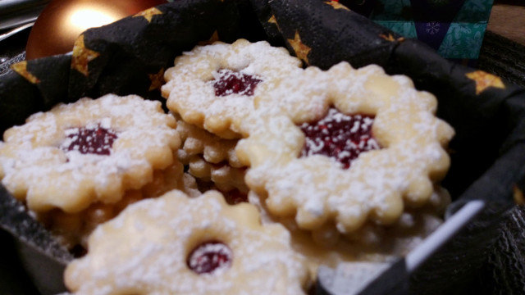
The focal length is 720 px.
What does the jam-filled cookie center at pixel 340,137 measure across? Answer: 1.6 centimeters
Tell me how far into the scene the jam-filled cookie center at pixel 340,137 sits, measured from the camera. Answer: 17.4 centimeters
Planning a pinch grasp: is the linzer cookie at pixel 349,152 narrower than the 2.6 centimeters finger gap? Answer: no
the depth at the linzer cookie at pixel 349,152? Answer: 17.0 centimeters
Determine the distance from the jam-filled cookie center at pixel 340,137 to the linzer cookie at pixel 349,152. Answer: 0.5 centimeters
